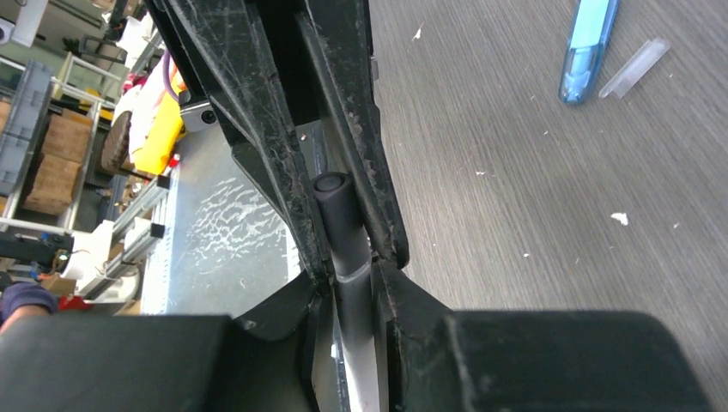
(1) The white pen located at <360, 352> — depth?
A) 4.8 inches B) 2.5 inches
Solution: A
(2) Tell me how far into the scene the point at <640, 142> sits, measured from the camera.
A) 18.2 inches B) 4.8 inches C) 9.3 inches
Solution: C
(3) So how far away from us is the dark cap located at <337, 215> in this picture?
A) 2.8 inches B) 3.9 inches
Solution: B
(4) The point at <403, 211> and the point at <84, 166>: which one is nearer to the camera?
A) the point at <403, 211> B) the point at <84, 166>
Solution: A
(5) Which object, the point at <391, 211> or the point at <35, 142>, has more distance to the camera?
A) the point at <35, 142> B) the point at <391, 211>
Solution: A
(6) Answer this for the image: the point at <49, 107> closer to the camera than the point at <673, 82>?
A) No B) Yes
Solution: A
(7) Give an estimate of the distance between the white pen located at <360, 352> and the dark cap located at <337, 215>.
A) 12.6 inches B) 2.0 inches C) 3.7 inches D) 6.8 inches
Solution: B
